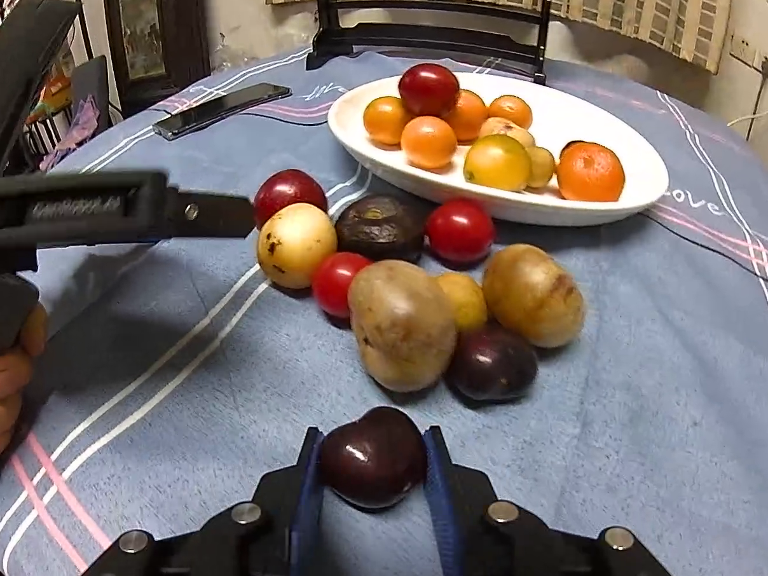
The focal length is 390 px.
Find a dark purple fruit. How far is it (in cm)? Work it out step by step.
Pixel: (372, 459)
Edges: (328, 486), (421, 436)
Size in the image = √((421 - 328)² + (486 - 436)²) = 106 px
True size ≈ 3.0 cm
Distance from the camera = focal length · true size / size in the image = 390 · 3.0 / 106 = 11.0 cm
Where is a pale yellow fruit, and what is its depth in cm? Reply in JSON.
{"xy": [464, 294], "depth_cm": 14.3}
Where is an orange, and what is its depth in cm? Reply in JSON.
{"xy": [591, 173], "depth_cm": 18.6}
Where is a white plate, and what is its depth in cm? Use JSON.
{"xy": [563, 118], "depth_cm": 29.1}
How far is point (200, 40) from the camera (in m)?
1.12
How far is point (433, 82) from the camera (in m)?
0.21
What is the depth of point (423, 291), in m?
0.12
